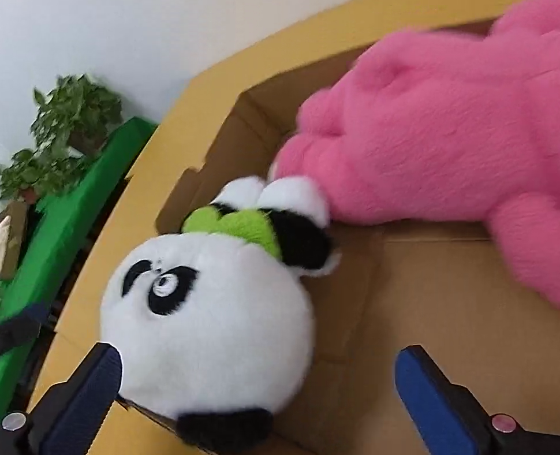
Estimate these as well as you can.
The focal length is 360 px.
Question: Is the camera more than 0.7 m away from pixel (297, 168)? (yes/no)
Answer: no

